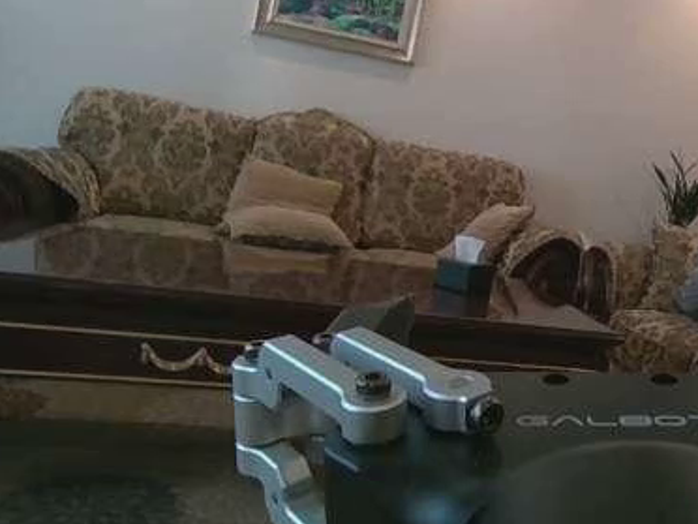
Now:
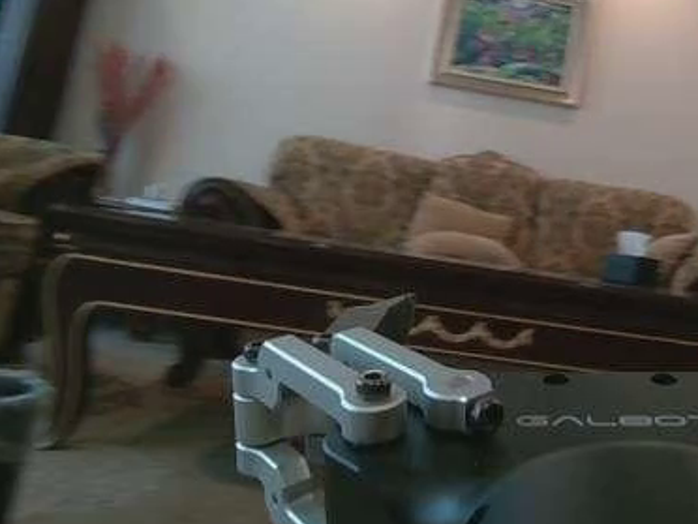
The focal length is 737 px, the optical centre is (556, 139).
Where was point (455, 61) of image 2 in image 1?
[281, 9]
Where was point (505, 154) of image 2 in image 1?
[335, 113]
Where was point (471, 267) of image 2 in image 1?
[301, 304]
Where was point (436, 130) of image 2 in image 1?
[259, 84]
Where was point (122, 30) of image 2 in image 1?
out of view
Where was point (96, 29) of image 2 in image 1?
out of view
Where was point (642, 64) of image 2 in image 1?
[482, 23]
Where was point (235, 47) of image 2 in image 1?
out of view
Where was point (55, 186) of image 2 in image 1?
out of view
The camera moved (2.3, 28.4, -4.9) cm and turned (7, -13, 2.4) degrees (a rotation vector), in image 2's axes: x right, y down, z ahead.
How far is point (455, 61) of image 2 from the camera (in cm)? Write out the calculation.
Same point in image 1: (281, 9)
Lens distortion: small
Without the rotation = (281, 9) rotated by (-7, 13, -2.4) degrees = (459, 113)
Parallax in y = 113 - 61 = 52 px
Pixels from centre = 113 - 139 = -26 px
Depth = (focal length * move down - pixels from centre * move ahead) / parallax = (737 * 28.4 - (-26) * (-4.9)) / 52 = (20930.8 - 127.4) / 52 = 20803.4 / 52 = 400.1 cm
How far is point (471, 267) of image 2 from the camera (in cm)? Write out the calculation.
Same point in image 1: (301, 304)
Lens distortion: small
Without the rotation = (301, 304) rotated by (-7, 13, -2.4) degrees = (481, 398)
Parallax in y = 398 - 267 = 131 px
Pixels from centre = 398 - 139 = 259 px
Depth = (focal length * move down - pixels from centre * move ahead) / parallax = (737 * 28.4 - 259 * (-4.9)) / 131 = (20930.8 - (-1269.1)) / 131 = 22199.9 / 131 = 169.5 cm
